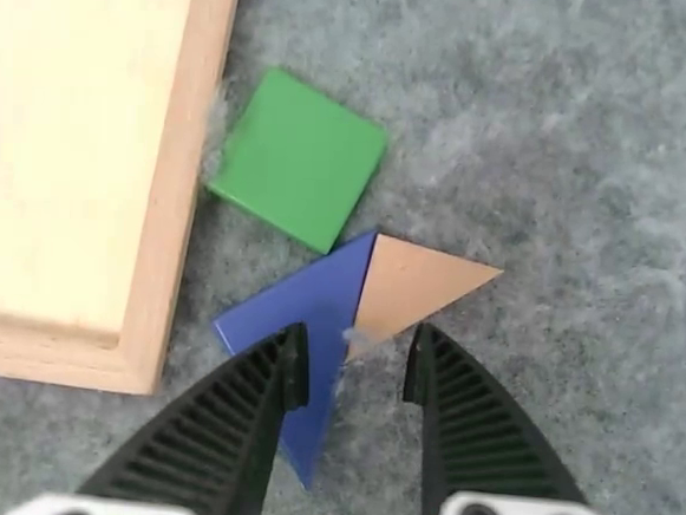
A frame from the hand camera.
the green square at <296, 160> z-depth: 13.7 centimeters
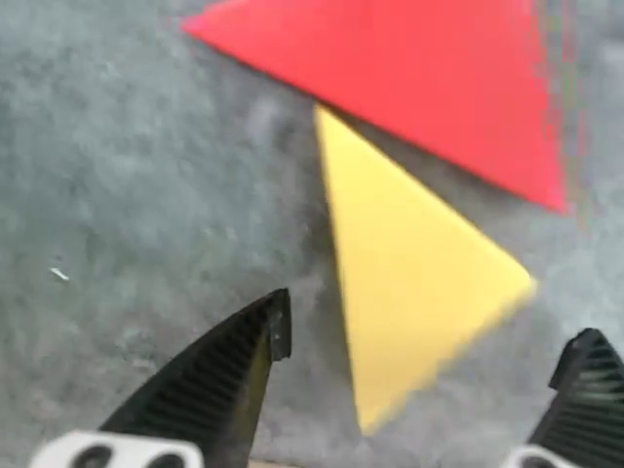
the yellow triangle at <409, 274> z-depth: 11.8 centimeters
